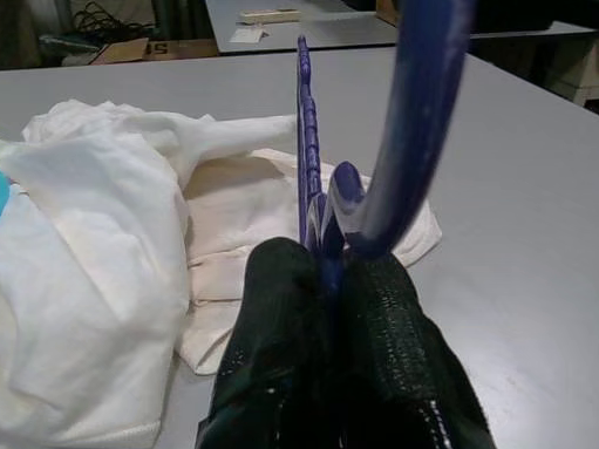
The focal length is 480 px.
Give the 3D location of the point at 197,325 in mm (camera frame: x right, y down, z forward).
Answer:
(-53, 53, 245)

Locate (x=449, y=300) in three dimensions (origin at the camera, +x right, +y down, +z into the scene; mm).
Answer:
(88, 45, 276)

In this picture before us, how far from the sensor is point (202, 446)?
6.0 cm

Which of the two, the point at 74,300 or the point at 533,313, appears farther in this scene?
the point at 533,313

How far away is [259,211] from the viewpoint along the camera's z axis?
11.92 inches

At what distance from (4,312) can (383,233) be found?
0.200m

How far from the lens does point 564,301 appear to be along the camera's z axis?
0.276m

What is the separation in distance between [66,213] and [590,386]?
274 mm

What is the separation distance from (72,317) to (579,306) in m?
0.268

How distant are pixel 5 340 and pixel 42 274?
30 mm

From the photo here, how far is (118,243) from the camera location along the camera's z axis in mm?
227

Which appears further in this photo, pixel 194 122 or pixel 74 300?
pixel 194 122

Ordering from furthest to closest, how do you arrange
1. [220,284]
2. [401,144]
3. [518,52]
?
[518,52], [220,284], [401,144]

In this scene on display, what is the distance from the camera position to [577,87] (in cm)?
94.1

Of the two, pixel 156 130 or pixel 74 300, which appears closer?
pixel 74 300

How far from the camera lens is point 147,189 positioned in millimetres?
251

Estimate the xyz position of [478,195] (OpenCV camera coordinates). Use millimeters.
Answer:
(143, -23, 380)

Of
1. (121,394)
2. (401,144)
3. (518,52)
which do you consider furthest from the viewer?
(518,52)

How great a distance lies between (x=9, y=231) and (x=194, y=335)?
0.327 feet

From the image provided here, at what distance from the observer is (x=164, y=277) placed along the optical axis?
0.741ft

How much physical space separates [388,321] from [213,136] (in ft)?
0.722

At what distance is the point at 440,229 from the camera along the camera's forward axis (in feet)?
1.076

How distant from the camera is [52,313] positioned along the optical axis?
0.192 meters
